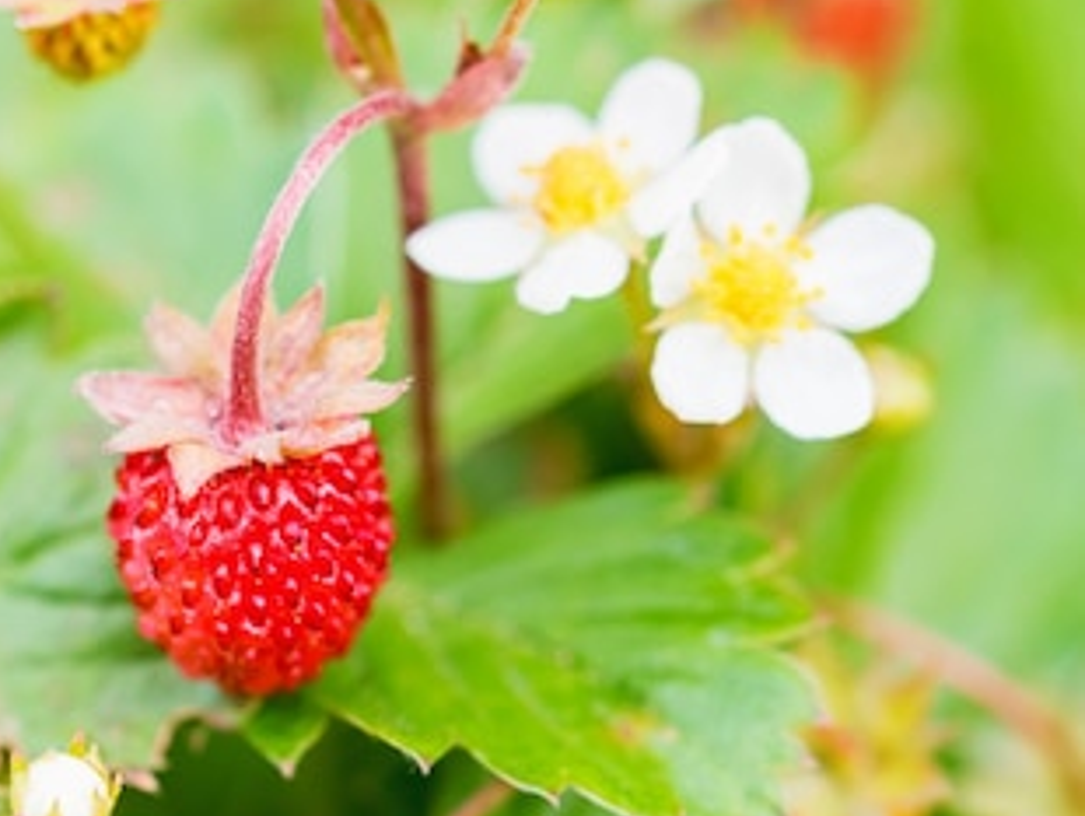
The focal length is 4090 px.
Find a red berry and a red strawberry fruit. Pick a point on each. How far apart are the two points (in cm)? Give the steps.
Red berry: at (253, 562), depth ≈ 16.6 cm
Red strawberry fruit: at (250, 495), depth ≈ 16.6 cm
Gap in the image plane ≈ 0.3 cm
Depth gap = 16.6 - 16.6 = 0.0 cm
Straight-line distance = sqrt(gap in the image plane^2 + depth gap^2) = sqrt(0.3^2 + 0.0^2) = 0.3 cm
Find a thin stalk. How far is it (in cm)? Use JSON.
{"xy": [421, 327], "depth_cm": 17.8}
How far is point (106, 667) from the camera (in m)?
0.18
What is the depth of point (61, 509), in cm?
18.1
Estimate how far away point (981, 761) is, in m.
0.20
